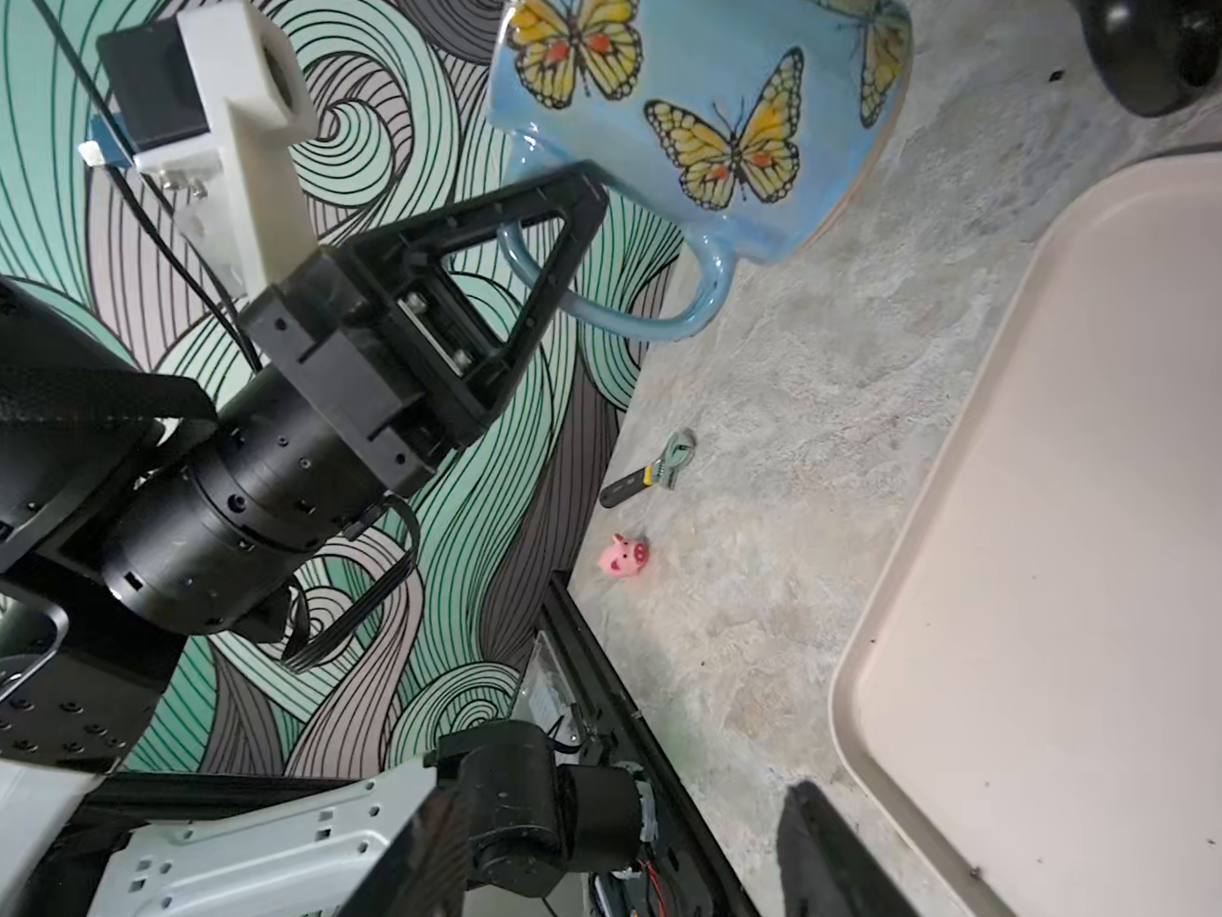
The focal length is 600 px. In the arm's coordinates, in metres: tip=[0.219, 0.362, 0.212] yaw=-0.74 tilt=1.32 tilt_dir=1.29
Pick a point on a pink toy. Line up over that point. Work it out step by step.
Pink toy: at (627, 554)
Spot straight below the gripper: (1202, 863)
Error right in the picture ~ -0.303 m
Error up in the picture ~ 0.226 m
Picture right, in the arm's axes = (cos(yaw), sin(yaw)) = (cos(-0.74), sin(-0.74)) = (0.738, -0.674)
Picture up, in the arm's axes = (-sin(yaw), cos(yaw)) = (0.674, 0.738)
Move = error right * picture right + error up * picture up = -0.303 * (0.738, -0.674) + 0.226 * (0.674, 0.738) = (-0.071, 0.371) m
New position = tip + move = (0.219, 0.362) + (-0.071, 0.371) = (0.148, 0.733) m
Length of the move = sqrt((-0.071)**2 + 0.371**2) = 0.378 m
Lined up before moving (within 0.02 m)? 0.378 >= 0.02, so no
